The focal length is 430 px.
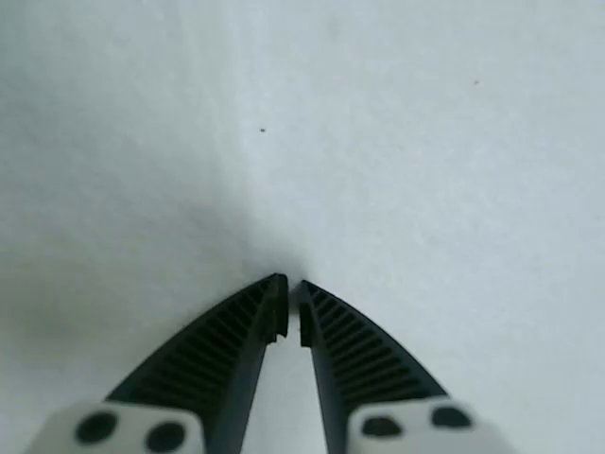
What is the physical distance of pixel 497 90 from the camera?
0.347 feet

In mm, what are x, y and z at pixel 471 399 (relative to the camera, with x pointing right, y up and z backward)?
(48, -52, -129)

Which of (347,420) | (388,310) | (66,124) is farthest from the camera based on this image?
(388,310)

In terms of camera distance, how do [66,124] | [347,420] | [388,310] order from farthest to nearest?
1. [388,310]
2. [66,124]
3. [347,420]

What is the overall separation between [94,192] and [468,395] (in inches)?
4.64

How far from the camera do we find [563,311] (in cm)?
12.4

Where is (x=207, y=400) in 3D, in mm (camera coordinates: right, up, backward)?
(-20, -33, -81)

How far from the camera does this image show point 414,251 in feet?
0.37

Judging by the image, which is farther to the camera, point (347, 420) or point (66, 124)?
point (66, 124)

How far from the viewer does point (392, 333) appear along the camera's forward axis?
0.396 feet

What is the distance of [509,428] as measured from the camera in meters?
0.14

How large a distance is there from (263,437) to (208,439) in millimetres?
60

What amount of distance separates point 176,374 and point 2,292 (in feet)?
0.18

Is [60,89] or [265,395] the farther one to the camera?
[265,395]

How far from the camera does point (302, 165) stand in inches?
4.15

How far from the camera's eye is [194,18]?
0.10 metres

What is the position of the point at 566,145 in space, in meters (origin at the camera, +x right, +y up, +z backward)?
(0.066, 0.021, -0.111)

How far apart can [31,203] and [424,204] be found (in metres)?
0.10

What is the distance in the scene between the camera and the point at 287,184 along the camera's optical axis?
0.348 feet

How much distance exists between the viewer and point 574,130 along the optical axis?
0.362ft

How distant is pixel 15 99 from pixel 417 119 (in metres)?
0.09

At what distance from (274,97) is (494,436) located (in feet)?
0.27

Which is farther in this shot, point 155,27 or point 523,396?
point 523,396
